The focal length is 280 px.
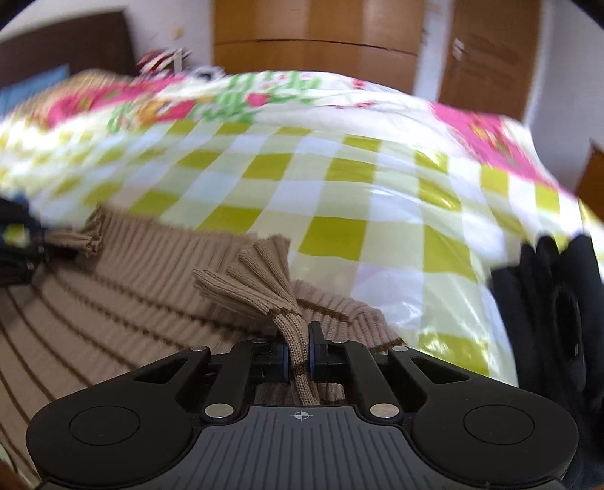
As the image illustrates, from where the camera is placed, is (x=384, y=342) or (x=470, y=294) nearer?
(x=384, y=342)

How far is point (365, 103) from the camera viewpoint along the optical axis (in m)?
0.62

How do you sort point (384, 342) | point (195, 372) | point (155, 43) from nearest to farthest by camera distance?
1. point (195, 372)
2. point (384, 342)
3. point (155, 43)

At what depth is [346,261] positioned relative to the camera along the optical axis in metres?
0.24

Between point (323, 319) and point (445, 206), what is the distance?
0.23 m

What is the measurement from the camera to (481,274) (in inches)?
8.93

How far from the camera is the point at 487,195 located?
1.132 feet

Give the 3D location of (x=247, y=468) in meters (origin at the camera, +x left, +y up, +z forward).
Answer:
(0.010, -0.037, 0.039)

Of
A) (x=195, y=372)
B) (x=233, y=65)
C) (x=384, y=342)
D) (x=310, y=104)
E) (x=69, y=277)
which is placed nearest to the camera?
(x=195, y=372)

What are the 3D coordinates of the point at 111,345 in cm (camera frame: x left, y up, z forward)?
(12.5, -5.5, 14.6)

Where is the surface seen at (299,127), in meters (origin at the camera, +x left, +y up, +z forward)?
(0.008, 0.226, 0.441)

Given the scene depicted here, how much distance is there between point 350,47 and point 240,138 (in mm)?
1826

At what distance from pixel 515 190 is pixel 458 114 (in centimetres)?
50.5

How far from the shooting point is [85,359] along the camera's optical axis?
140 mm

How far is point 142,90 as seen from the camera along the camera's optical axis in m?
0.92

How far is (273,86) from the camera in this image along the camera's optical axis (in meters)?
0.80

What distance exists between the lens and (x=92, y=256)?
20.8 cm

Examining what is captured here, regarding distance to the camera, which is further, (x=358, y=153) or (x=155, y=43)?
(x=155, y=43)

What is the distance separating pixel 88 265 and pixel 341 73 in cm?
213.4

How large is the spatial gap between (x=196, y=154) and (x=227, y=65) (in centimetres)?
215.3

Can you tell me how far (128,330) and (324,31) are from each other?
7.254ft

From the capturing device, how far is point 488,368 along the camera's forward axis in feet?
0.52

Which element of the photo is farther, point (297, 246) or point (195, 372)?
point (297, 246)
